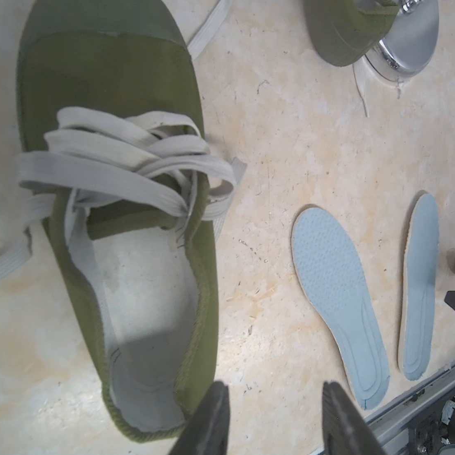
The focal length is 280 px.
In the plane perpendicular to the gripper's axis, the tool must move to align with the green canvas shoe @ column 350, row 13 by seven centimetres to the right and fourteen centimetres up.
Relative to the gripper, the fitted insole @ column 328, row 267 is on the right.
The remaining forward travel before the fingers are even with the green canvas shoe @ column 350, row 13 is twenty-three centimetres.
